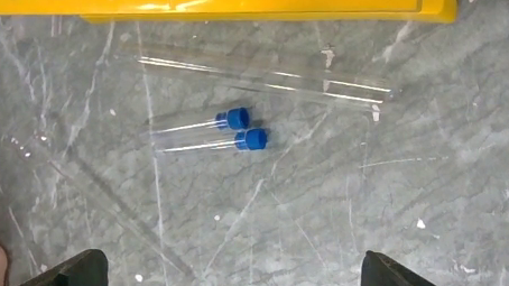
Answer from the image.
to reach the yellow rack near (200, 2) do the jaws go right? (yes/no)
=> No
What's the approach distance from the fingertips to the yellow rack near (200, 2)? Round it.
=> Roughly 10 centimetres ahead of the tips.
